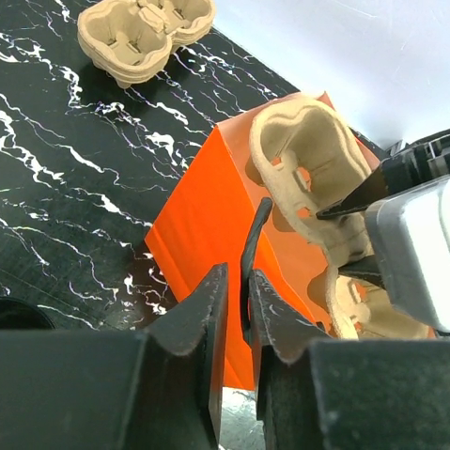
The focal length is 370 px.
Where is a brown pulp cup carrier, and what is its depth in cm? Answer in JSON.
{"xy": [129, 37], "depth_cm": 51.8}
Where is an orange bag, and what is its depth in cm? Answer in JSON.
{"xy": [200, 228], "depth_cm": 30.4}
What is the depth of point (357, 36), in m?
0.62
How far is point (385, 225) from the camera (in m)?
0.11
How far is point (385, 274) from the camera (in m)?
0.12
